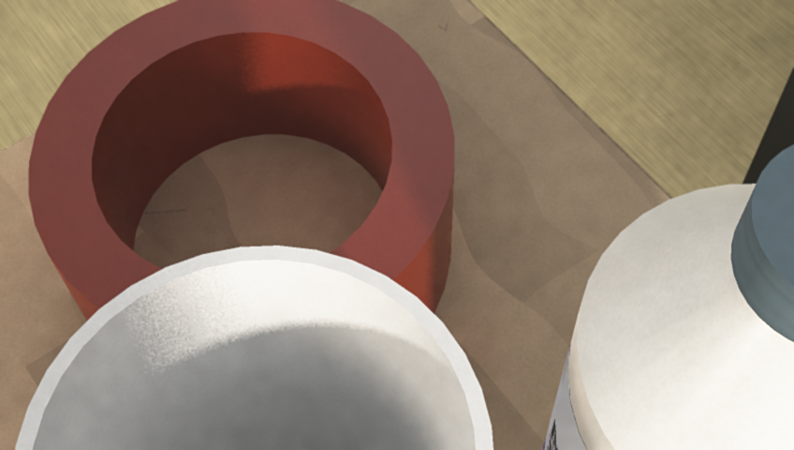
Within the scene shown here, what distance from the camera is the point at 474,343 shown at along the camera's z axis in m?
0.316

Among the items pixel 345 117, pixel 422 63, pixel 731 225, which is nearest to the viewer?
pixel 731 225

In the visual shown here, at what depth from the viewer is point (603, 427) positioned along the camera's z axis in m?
0.196

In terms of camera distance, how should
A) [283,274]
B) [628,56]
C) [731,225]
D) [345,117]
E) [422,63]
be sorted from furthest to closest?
[628,56]
[345,117]
[422,63]
[283,274]
[731,225]

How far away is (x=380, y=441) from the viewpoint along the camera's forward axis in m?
0.257

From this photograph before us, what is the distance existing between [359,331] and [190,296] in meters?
0.033

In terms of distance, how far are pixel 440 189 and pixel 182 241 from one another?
0.089 m

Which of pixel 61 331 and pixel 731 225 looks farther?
pixel 61 331

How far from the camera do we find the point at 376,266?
275mm

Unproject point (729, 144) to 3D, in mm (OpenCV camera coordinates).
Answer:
(316, -76, 1099)

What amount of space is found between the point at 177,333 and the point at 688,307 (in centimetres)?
9.8

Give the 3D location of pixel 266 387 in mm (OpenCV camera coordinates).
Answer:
(-28, 35, 251)

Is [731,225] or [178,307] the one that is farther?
[178,307]

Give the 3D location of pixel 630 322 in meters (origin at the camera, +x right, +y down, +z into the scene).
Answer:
(0.039, 0.016, 0.195)

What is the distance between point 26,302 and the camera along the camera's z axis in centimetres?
32.6

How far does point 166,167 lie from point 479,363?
10.9 cm

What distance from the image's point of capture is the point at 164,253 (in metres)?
0.333

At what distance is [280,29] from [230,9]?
0.016 meters

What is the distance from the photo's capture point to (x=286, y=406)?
0.259 metres

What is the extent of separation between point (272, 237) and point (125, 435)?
0.370 feet

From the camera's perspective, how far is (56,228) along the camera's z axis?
0.282 m

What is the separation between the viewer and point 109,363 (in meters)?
0.215

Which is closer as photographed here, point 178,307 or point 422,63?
point 178,307
